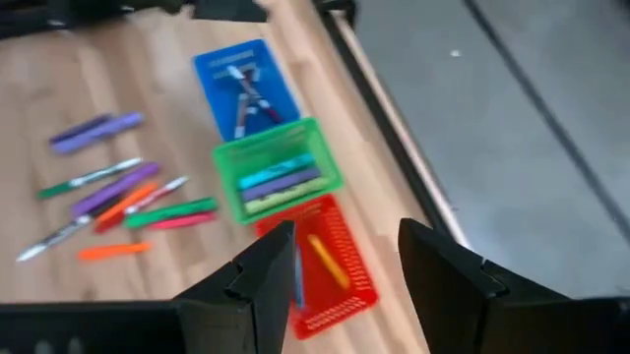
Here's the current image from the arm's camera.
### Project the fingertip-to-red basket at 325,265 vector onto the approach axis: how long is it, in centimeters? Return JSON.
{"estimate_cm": 28.0}

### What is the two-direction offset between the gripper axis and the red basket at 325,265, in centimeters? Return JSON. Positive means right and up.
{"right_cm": -0.4, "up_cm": -21.9}

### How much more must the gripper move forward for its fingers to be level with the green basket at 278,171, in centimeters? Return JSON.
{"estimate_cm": 34.7}

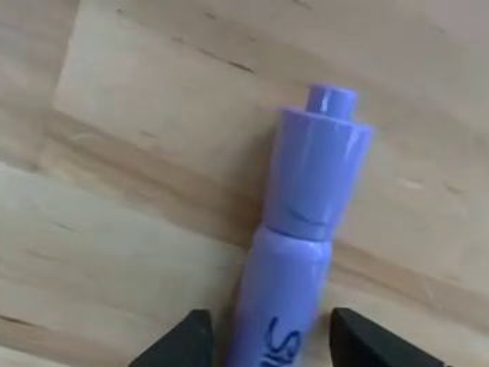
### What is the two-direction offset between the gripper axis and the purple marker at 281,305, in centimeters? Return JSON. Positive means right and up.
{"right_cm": 0.0, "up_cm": 1.0}

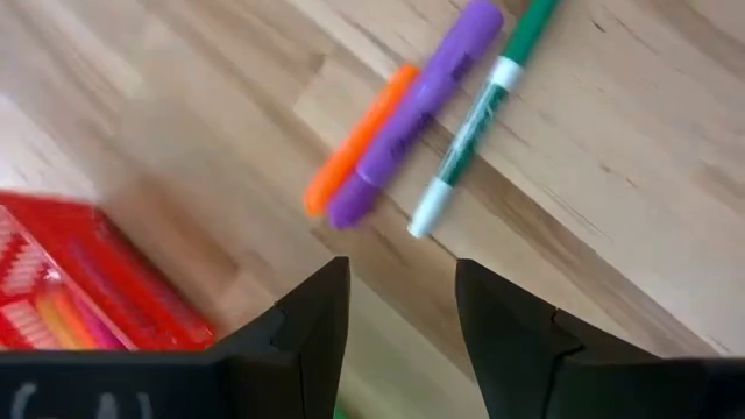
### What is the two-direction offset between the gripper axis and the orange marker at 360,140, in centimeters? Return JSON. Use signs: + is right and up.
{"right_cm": -1.8, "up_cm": 2.5}

